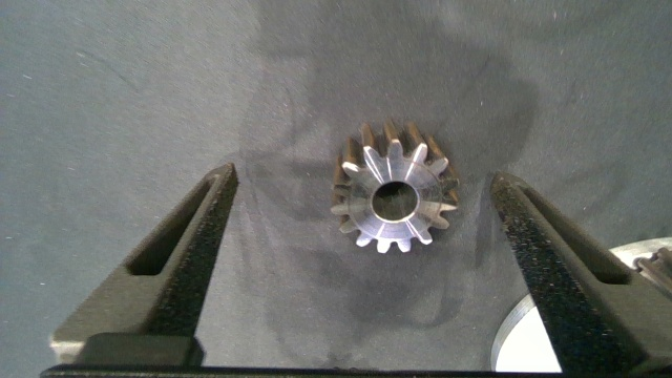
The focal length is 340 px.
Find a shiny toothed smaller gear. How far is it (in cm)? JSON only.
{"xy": [395, 182], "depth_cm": 12.2}
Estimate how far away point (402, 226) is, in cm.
11.8
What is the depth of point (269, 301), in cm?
17.1
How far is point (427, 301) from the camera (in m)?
0.17
